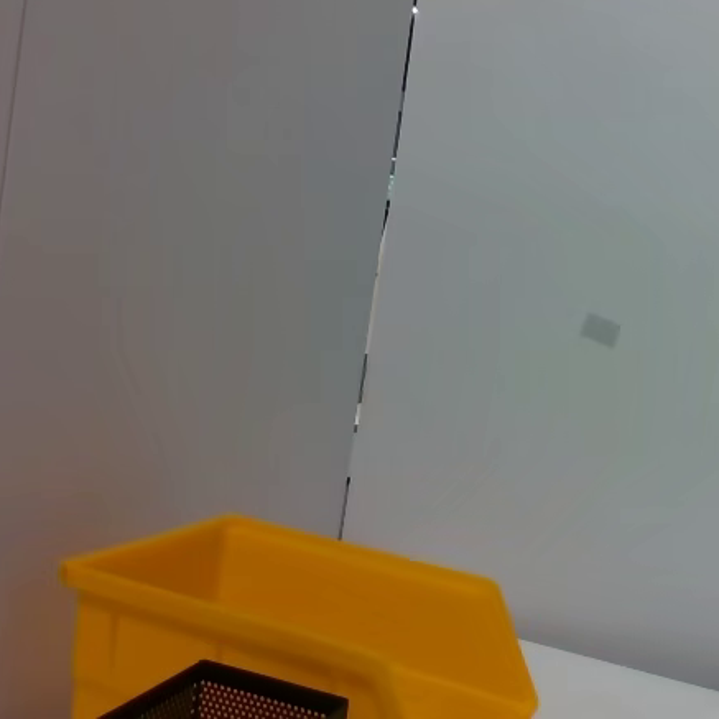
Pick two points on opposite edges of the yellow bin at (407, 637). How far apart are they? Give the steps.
Physical span ≈ 22.2 cm
Edges: (78, 617), (509, 617)
Span in the image = 509 - 78 = 431 px
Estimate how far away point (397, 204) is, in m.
0.852
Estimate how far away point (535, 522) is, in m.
0.840
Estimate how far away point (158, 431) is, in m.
0.615
